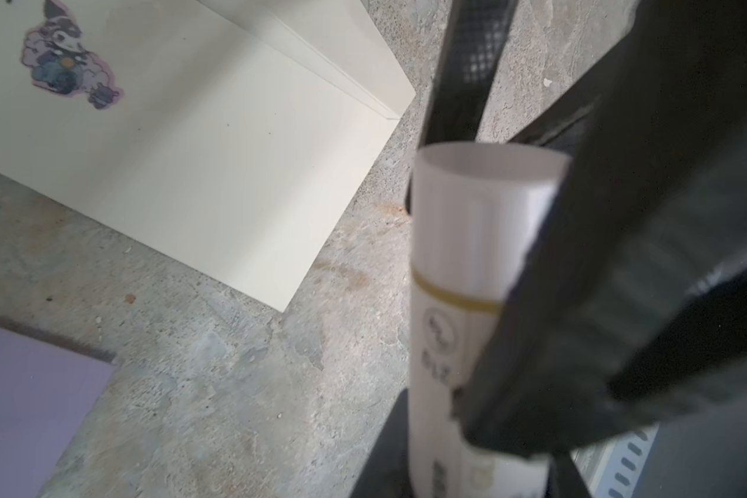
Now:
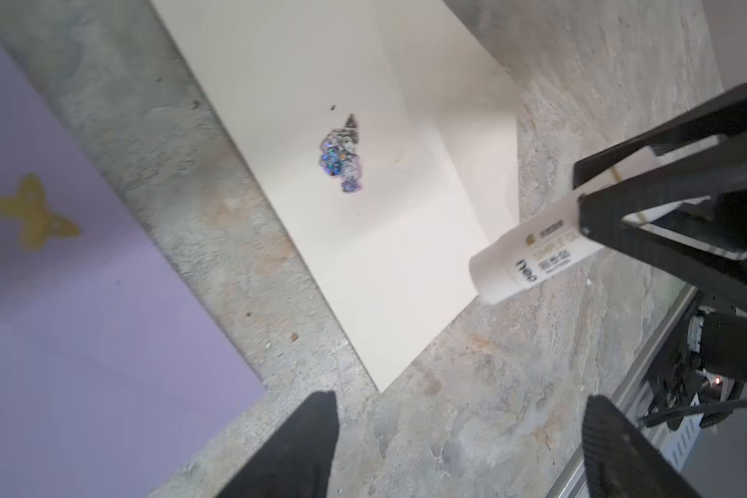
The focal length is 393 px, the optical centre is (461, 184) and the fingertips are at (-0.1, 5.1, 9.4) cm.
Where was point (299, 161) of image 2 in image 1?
[3, 94]
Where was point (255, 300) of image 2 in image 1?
[48, 281]
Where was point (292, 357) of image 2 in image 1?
[140, 320]
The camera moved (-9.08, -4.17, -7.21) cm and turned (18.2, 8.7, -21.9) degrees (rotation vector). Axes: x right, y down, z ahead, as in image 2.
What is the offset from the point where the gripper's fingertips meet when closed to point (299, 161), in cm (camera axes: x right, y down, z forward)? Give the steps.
Same point in image 1: (3, 94)
Lens distortion: small
Without the rotation = (3, 94) rotated by (-18.2, -8.7, 21.9) degrees = (-52, 21)
Disparity in x = -52 - 299 = -351 px
Pixels from centre = -52 - 461 = -513 px
Depth = (focal length × move right - pixels from centre × move ahead) / disparity = (393 × (-9.08) - (-513) × (-7.21)) / (-351) = (-3568.44 - 3698.73) / (-351) = -7267.17 / (-351) = 20.7 cm
Right of the camera = (x - centre x) × depth / focal length = (299 - 461) × 20.7 / 393 = -8.5 cm
Down from the camera = (y - centre y) × depth / focal length = (161 - 184) × 20.7 / 393 = -1.2 cm
From the fingertips = (right, down, depth) - fingertips = (-8.5, -1.2, 20.7) - (-0.1, 5.1, 9.4) = (-8.4, -6.3, 11.3) cm
Is that point where the fingertips would close? no
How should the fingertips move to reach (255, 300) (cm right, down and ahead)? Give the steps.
Same point in image 1: (48, 281)
Lens distortion: small
Without the rotation = (48, 281) rotated by (-18.2, -8.7, 21.9) degrees = (-181, 227)
Disparity in x = -181 - 255 = -436 px
Pixels from centre = -181 - 461 = -642 px
Depth = (focal length × move right - pixels from centre × move ahead) / disparity = (393 × (-9.08) - (-642) × (-7.21)) / (-436) = (-3568.44 - 4628.82) / (-436) = -8197.26 / (-436) = 18.8 cm
Right of the camera ≈ -9.8 cm
Down from the camera ≈ 5.1 cm
From the fingertips = (right, down, depth) - fingertips = (-9.8, 5.1, 18.8) - (-0.1, 5.1, 9.4) = (-9.7, 0.0, 9.4) cm
Is that point where the fingertips would close? no
